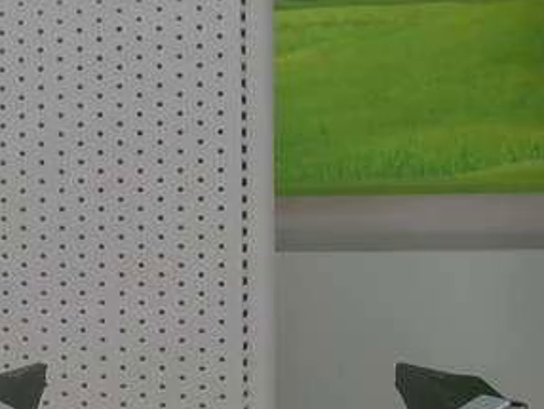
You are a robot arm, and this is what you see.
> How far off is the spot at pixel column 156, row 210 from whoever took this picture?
50.8 centimeters.
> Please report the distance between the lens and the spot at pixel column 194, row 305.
51.3 centimeters.
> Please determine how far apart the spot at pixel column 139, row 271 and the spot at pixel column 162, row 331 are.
4.9 centimeters.
